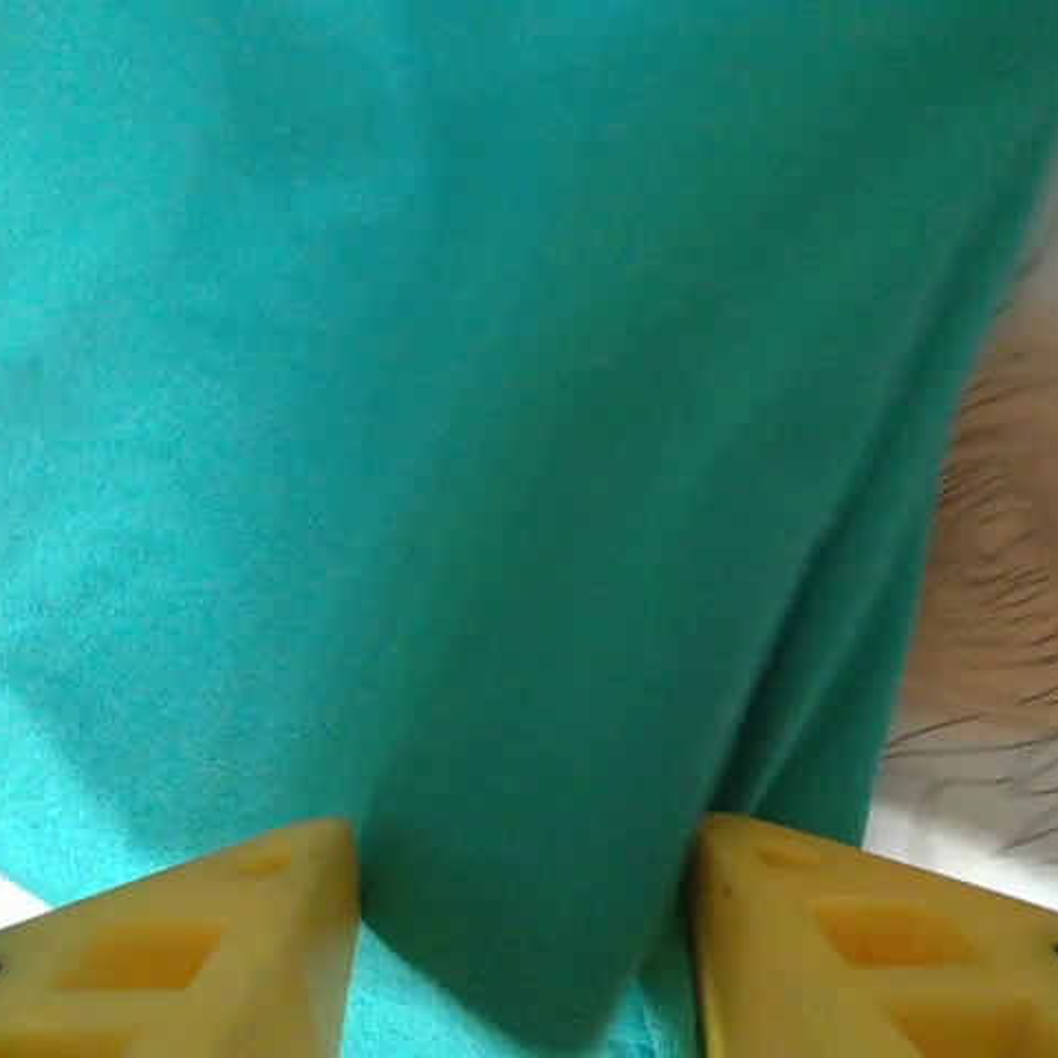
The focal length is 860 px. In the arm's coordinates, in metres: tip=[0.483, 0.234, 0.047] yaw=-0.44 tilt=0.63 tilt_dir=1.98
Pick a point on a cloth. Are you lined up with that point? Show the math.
Cloth: at (397, 417)
Going straight down, the gripper lands at: (540, 839)
Error right in the picture: about -0.026 m
Error up in the picture: about 0.051 m
Picture right, in the arm's axes = (cos(yaw), sin(yaw)) = (cos(-0.44), sin(-0.44)) = (0.905, -0.426)
Picture up, in the arm's axes = (-sin(yaw), cos(yaw)) = (0.426, 0.905)
Move = error right * picture right + error up * picture up = -0.026 * (0.905, -0.426) + 0.051 * (0.426, 0.905) = (-0.002, 0.057) m
Target = tip + move = (0.483, 0.234) + (-0.002, 0.057) = (0.481, 0.291) m
Distance to move = sqrt((-0.002)^2 + 0.057^2) = 0.057 m
Lined up (within 0.02 m)? 0.057 >= 0.02, so no
